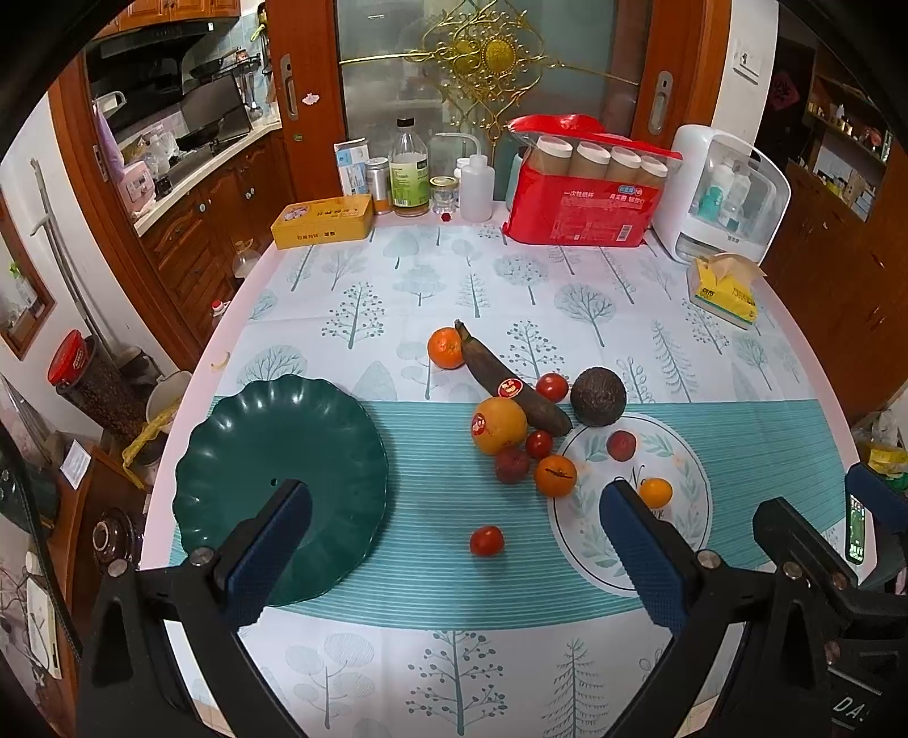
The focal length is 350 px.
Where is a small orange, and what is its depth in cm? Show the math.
Position in the image: (446, 348)
Opposite edges: (441, 327), (447, 369)
Span in pixels = sqrt((447 - 441)^2 + (369 - 327)^2) = 42 px
Actual span: about 4.6 cm
Distance = focal length * actual span / span in pixels = 350 * 4.6 / 42 = 38.3 cm
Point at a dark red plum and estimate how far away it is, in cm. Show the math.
Position in the image: (512, 464)
Opposite edges: (513, 446), (513, 483)
Span in pixels = 483 - 446 = 37 px
Actual span: about 3.5 cm
Distance = focal length * actual span / span in pixels = 350 * 3.5 / 37 = 33.1 cm
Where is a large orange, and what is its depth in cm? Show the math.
Position in the image: (498, 426)
Opposite edges: (471, 435), (524, 412)
Span in pixels = sqrt((524 - 471)^2 + (435 - 412)^2) = 58 px
Actual span: about 5.3 cm
Distance = focal length * actual span / span in pixels = 350 * 5.3 / 58 = 32.0 cm
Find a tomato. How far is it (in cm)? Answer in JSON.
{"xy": [552, 388], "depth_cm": 35.8}
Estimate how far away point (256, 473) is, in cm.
30.9
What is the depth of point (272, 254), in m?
0.56
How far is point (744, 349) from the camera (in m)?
0.44
